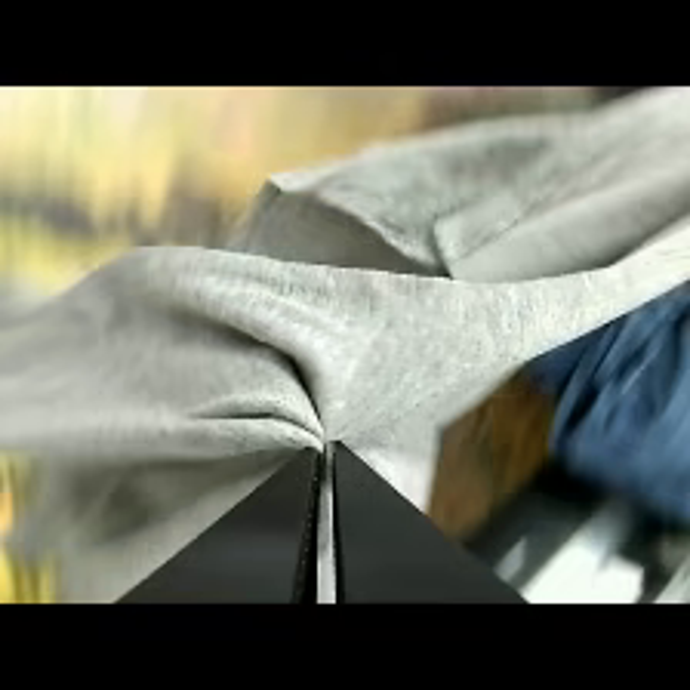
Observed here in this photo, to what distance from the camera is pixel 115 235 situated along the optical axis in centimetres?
57.4

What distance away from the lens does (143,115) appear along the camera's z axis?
0.628m

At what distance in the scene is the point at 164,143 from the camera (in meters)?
0.632

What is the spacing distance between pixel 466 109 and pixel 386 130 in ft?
0.488

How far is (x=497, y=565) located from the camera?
667 millimetres

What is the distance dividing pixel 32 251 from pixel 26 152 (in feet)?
0.275

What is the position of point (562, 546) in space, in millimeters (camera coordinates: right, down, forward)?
(229, 181, 703)

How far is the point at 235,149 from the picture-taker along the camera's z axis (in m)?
0.672

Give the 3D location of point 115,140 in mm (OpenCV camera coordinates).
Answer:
(-169, -178, 607)

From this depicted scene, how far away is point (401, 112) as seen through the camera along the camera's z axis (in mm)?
816

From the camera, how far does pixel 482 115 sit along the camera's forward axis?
891mm

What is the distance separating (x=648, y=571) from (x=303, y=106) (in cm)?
57.9

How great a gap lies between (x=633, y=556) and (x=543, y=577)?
12.4 cm

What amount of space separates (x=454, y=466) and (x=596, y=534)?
0.546 feet

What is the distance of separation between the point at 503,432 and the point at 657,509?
0.571 feet

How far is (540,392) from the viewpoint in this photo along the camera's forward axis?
0.772 meters

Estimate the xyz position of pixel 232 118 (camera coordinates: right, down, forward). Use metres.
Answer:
(-0.082, -0.220, 0.682)

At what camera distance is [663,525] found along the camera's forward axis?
2.501 feet
